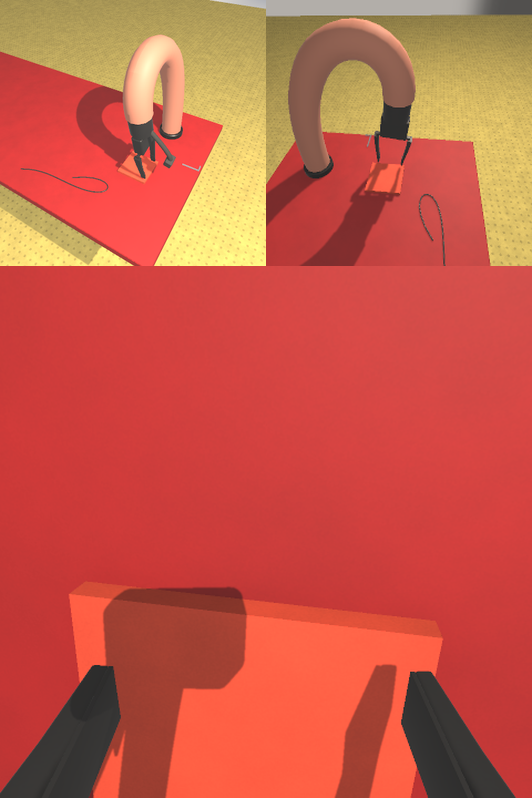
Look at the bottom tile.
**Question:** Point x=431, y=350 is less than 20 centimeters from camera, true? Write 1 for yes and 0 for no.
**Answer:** 1

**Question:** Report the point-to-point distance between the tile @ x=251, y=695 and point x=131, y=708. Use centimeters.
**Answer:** 3.9

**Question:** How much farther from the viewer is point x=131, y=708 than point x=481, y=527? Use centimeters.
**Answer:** 2.5

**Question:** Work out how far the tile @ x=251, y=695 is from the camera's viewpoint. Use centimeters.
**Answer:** 12.2

